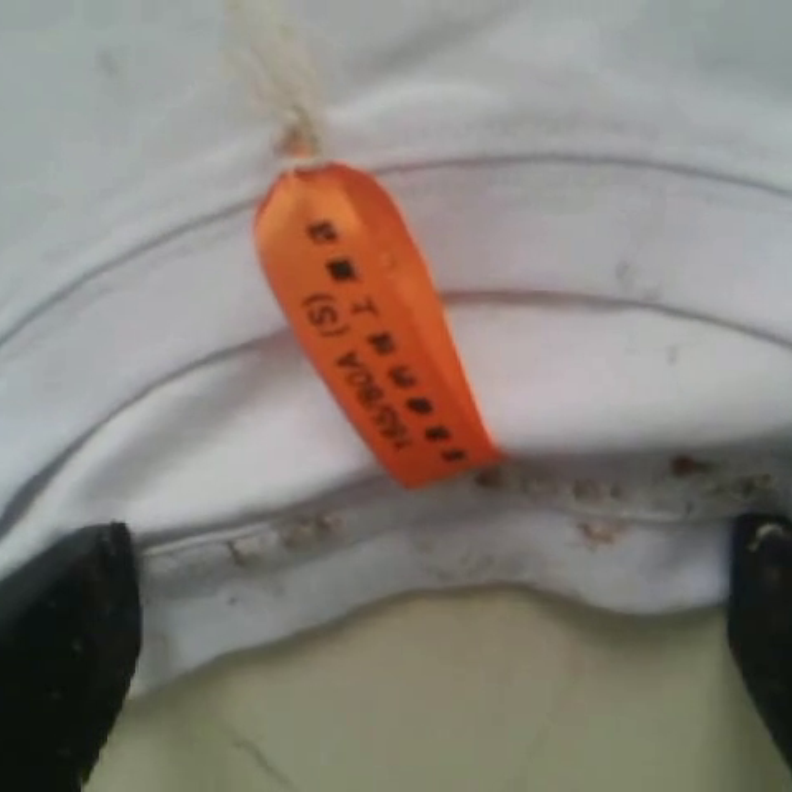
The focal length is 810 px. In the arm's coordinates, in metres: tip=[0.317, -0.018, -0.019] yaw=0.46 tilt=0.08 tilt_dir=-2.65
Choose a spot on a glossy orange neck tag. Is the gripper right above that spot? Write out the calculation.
Glossy orange neck tag: pixel (368, 322)
Spot straight below the gripper: (434, 569)
Offset right in the image ≈ -0.009 m
Offset up in the image ≈ 0.040 m
Image right, in the arm's axes = (cos(yaw), sin(yaw)) = (cos(0.46), sin(0.46)) = (0.896, 0.444)
Image up, in the arm's axes = (-sin(yaw), cos(yaw)) = (-0.444, 0.896)
Move = offset right * image right + offset up * image up = -0.009 * (0.896, 0.444) + 0.040 * (-0.444, 0.896) = (-0.026, 0.032) m
Target = tip + move = (0.317, -0.018) + (-0.026, 0.032) = (0.291, 0.014) m
Length of the move = sqrt((-0.026)^2 + 0.032^2) = 0.041 m
Lined up (within 0.02 m)? 0.041 >= 0.02, so no
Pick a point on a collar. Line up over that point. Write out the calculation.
Collar: pixel (558, 248)
Spot straight below the gripper: (434, 569)
Offset right in the image ≈ 0.015 m
Offset up in the image ≈ 0.048 m
Image right, in the arm's axes = (cos(yaw), sin(yaw)) = (cos(0.46), sin(0.46)) = (0.896, 0.444)
Image up, in the arm's axes = (-sin(yaw), cos(yaw)) = (-0.444, 0.896)
Move = offset right * image right + offset up * image up = 0.015 * (0.896, 0.444) + 0.048 * (-0.444, 0.896) = (-0.008, 0.050) m
Target = tip + move = (0.317, -0.018) + (-0.008, 0.050) = (0.309, 0.032) m
Length of the move = sqrt((-0.008)^2 + 0.050^2) = 0.051 m
Lined up already (within 0.02 m)? 0.051 >= 0.02, so no
